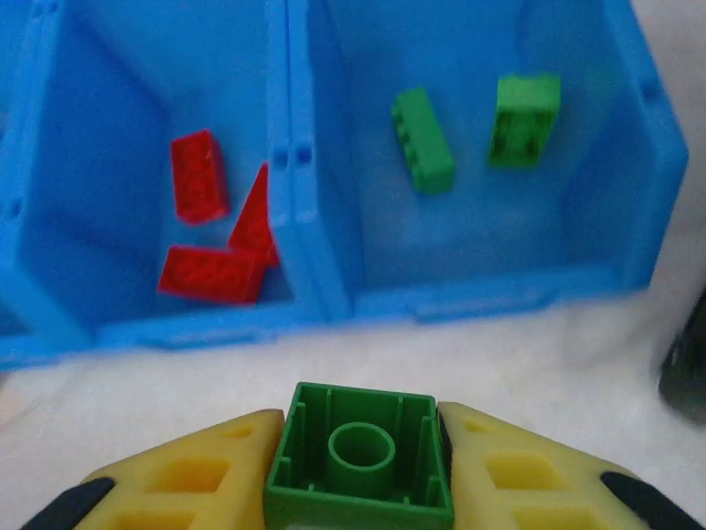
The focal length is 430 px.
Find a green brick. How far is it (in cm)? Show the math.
Position in the image: (527, 99)
Edges: (496, 117), (553, 124)
Span in the image = √((553 - 496)² + (124 - 117)²) = 57 px
Physical span ≈ 3.1 cm
Distance = focal length · physical span / span in the image = 430 · 3.1 / 57 = 23.4 cm
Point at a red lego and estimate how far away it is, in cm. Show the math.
Position in the image: (202, 201)
Edges: (192, 134), (205, 223)
Span in the image = √((205 - 192)² + (223 - 134)²) = 90 px
Physical span ≈ 6.8 cm
Distance = focal length · physical span / span in the image = 430 · 6.8 / 90 = 32.5 cm
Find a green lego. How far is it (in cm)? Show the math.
Position in the image: (427, 154)
Edges: (406, 91), (440, 193)
Span in the image = √((440 - 406)² + (193 - 91)²) = 108 px
Physical span ≈ 7.1 cm
Distance = focal length · physical span / span in the image = 430 · 7.1 / 108 = 28.3 cm
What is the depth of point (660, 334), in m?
0.242
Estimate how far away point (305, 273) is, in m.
0.200
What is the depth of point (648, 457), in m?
0.226
